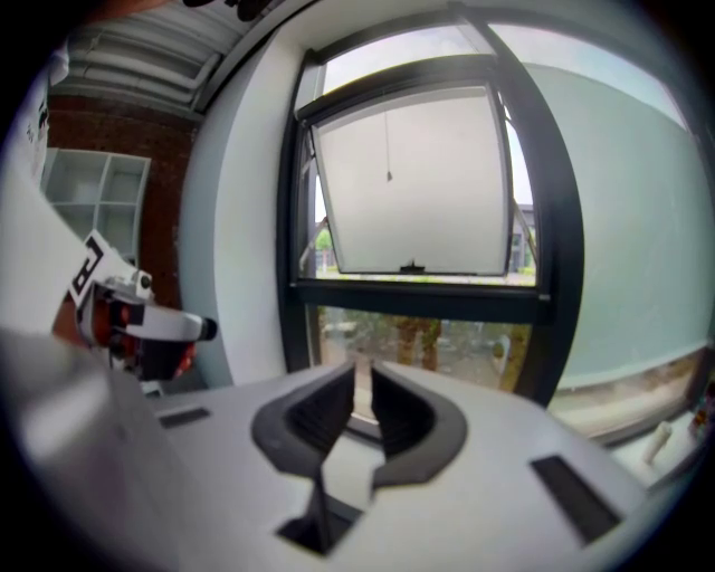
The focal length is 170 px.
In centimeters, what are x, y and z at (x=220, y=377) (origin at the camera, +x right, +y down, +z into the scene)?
(-58.0, 39.3, 51.5)

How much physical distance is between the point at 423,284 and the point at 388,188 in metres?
0.47

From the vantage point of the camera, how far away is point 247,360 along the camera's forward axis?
1.715 feet

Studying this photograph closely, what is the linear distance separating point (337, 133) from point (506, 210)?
805mm

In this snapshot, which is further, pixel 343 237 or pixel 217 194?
pixel 343 237

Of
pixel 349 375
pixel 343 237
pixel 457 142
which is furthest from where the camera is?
pixel 343 237

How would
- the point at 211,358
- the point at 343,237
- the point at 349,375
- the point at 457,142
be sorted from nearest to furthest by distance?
the point at 349,375 → the point at 457,142 → the point at 211,358 → the point at 343,237

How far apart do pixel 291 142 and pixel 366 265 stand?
693 mm

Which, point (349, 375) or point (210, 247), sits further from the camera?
point (210, 247)

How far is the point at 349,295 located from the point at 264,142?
71.3 cm

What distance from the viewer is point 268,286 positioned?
2.036ft

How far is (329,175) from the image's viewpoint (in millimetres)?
750

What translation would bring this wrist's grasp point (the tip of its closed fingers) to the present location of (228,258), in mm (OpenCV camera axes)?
(-431, -129, 359)

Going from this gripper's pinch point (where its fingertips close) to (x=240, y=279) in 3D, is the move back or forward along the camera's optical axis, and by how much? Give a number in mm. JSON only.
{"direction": "forward", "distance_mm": 404}

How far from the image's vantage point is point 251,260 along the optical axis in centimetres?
54.7

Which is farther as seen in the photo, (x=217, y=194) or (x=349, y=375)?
(x=217, y=194)

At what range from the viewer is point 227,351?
456mm

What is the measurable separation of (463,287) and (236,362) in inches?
29.93

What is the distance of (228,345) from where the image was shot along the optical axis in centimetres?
46.1

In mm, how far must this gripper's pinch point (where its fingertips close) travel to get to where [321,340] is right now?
844

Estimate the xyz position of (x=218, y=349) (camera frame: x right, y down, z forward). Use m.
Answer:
(-0.516, 0.243, 0.472)

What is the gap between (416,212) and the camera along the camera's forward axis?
666mm

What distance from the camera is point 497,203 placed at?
51.2 cm

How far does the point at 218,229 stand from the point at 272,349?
0.50 metres

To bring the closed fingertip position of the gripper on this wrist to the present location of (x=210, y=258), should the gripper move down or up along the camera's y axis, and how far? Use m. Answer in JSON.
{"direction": "up", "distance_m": 0.127}

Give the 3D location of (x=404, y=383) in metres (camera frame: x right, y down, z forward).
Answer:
(0.022, 0.051, 0.076)

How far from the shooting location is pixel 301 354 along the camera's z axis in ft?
2.40
